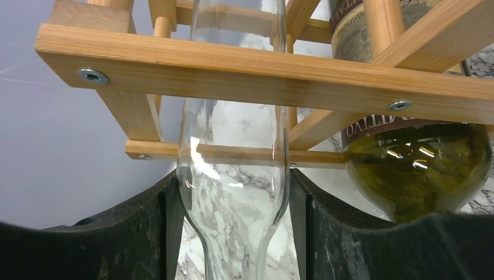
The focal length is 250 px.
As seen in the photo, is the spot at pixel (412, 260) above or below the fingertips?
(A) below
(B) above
(A) below

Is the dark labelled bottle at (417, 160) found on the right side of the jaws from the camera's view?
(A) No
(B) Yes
(B) Yes

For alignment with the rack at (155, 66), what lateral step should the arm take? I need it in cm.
2.0 cm to the left.

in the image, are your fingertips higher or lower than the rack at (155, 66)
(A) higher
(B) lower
(B) lower

